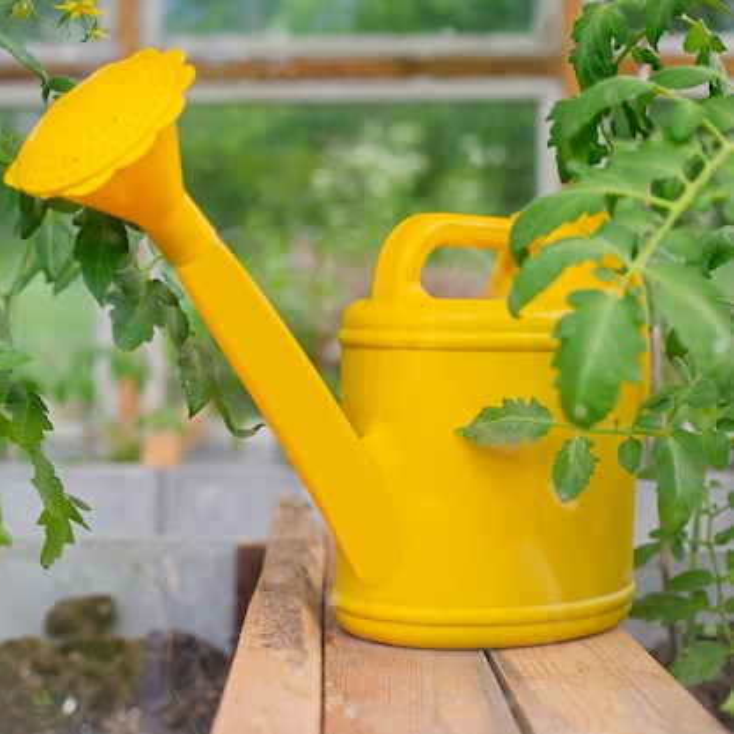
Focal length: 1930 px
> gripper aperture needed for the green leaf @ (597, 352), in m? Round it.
It measures about 0.04 meters.
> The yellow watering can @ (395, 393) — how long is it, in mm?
I'd say 477 millimeters.
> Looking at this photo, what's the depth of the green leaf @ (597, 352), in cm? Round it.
Approximately 96 centimeters.
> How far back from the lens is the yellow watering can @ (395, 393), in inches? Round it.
It's roughly 49 inches from the lens.
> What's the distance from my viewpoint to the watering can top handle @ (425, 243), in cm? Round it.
Approximately 125 centimeters.
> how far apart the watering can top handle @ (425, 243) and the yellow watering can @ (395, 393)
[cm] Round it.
The distance is about 10 centimeters.
